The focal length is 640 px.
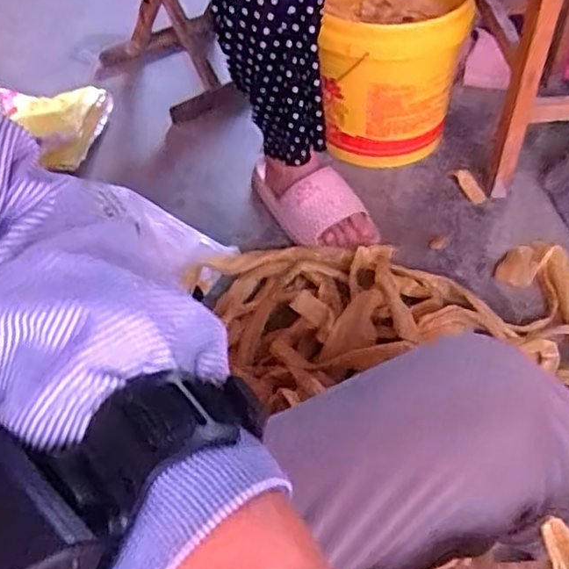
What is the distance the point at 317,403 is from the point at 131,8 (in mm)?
1553

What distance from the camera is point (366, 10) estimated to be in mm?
976

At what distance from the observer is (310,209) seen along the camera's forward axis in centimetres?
91.1

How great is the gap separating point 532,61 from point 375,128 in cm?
25.3

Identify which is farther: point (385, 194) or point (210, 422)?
point (385, 194)

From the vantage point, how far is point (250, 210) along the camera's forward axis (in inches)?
39.99

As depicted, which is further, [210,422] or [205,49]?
[205,49]

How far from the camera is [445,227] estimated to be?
36.89 inches

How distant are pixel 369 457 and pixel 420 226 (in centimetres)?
64.0

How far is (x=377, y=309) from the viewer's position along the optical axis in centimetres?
81.1

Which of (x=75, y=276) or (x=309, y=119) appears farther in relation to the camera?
(x=309, y=119)

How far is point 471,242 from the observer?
0.886 meters

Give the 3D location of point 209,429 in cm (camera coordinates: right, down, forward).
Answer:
(-2.2, 4.4, 19.7)

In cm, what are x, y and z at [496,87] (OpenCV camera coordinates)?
(38.5, -35.6, 115.2)

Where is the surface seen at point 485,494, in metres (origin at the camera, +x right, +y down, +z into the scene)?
(0.114, 0.119, 0.353)

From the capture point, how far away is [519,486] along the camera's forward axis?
1.164ft

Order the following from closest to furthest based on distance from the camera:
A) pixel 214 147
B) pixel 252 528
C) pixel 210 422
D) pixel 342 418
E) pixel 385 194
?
pixel 252 528 < pixel 210 422 < pixel 342 418 < pixel 385 194 < pixel 214 147

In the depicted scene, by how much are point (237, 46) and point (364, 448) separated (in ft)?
1.898

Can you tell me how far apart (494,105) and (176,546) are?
112.2 cm

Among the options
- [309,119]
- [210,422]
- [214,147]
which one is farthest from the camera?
[214,147]

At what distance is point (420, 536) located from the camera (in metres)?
0.357

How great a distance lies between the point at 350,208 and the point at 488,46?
0.441 metres

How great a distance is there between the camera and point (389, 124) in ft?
3.161
